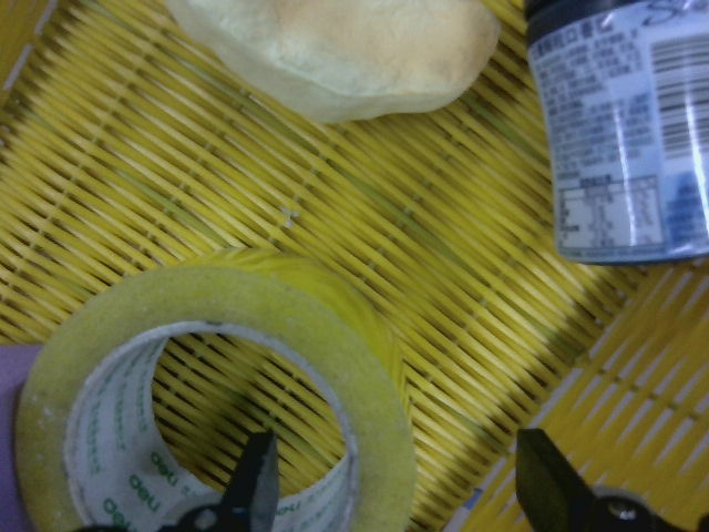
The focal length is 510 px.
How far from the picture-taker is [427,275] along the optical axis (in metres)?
0.178

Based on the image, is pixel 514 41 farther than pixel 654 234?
Yes

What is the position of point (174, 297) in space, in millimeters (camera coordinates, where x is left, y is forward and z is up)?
(49, 134, -9)

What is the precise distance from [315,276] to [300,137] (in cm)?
5.0

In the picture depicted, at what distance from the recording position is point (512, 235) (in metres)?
0.175

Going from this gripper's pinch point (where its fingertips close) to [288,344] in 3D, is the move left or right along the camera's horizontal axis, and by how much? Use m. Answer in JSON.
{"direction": "left", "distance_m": 0.030}

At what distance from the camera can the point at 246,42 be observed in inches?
5.12

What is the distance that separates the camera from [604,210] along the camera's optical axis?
0.425ft

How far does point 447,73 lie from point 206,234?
0.097 metres

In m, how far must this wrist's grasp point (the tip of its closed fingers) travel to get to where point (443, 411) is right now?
0.031

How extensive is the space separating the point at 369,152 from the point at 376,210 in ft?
0.064

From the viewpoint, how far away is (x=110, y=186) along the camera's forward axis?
0.181 meters

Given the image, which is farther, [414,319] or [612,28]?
[414,319]

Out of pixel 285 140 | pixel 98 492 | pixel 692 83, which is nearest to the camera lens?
pixel 692 83

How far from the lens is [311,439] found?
0.620 feet

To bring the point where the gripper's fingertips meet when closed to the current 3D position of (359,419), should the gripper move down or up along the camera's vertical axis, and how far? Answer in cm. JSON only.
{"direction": "up", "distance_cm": 1.9}

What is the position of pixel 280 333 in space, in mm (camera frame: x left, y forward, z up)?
(21, 133, -18)

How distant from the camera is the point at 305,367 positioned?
13.4 centimetres

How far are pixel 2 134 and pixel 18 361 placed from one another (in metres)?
0.080

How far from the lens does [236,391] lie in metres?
0.189

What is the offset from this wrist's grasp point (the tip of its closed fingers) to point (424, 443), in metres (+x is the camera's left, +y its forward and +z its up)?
(-0.012, 0.026, -0.006)

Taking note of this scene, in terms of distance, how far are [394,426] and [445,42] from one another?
0.342 feet

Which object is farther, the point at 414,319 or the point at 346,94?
the point at 414,319

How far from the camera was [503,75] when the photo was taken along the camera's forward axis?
6.58 inches

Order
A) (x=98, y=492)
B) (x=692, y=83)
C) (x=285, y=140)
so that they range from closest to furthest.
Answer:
(x=692, y=83)
(x=98, y=492)
(x=285, y=140)

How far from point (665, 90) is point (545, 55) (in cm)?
3.0

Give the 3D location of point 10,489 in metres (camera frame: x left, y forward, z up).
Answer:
(0.095, 0.138, -0.062)
